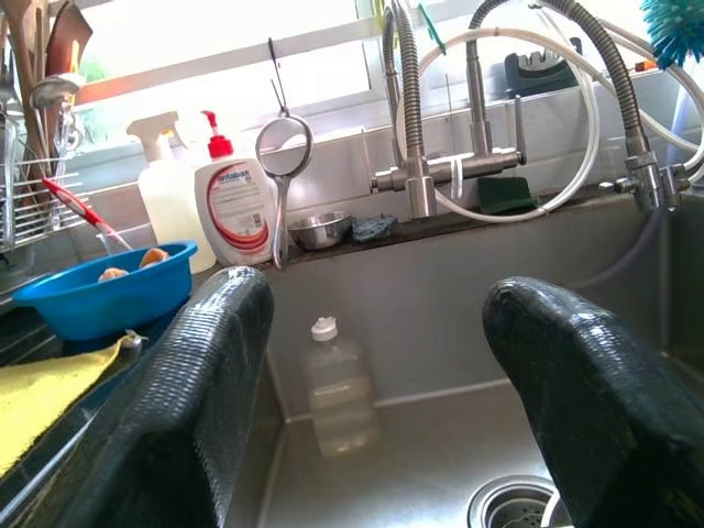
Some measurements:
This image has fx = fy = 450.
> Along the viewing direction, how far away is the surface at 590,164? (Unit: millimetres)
528mm.
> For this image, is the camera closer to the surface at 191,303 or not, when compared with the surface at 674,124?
Yes.
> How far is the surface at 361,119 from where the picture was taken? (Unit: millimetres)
633mm.
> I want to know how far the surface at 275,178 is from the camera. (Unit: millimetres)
557mm.
